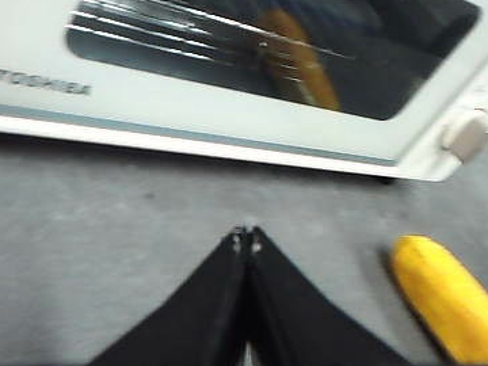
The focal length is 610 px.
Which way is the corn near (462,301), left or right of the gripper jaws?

right

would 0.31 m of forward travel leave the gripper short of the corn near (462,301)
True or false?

false

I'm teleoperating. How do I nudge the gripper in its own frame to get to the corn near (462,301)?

0.121 m to the right / 0.144 m down / 0.186 m forward

